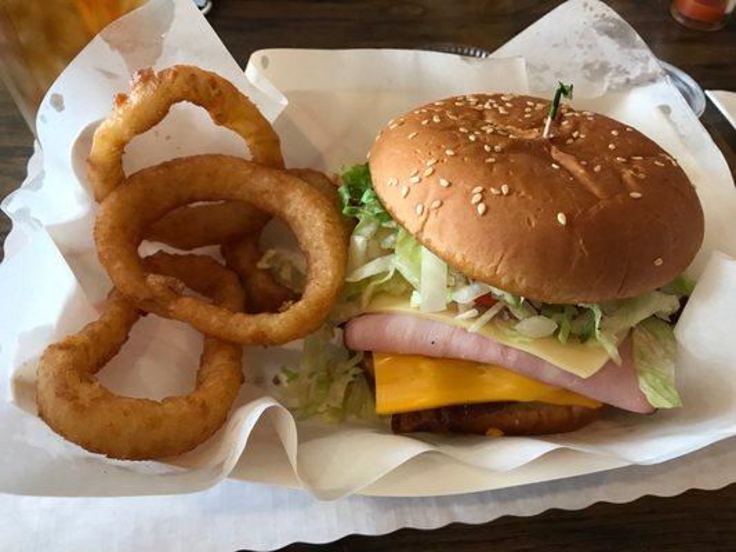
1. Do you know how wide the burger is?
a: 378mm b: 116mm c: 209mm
b
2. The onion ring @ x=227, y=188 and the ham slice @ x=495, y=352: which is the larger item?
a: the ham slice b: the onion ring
a
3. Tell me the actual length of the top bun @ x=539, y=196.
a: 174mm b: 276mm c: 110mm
c
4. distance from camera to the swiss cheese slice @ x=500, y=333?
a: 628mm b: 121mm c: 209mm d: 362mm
d
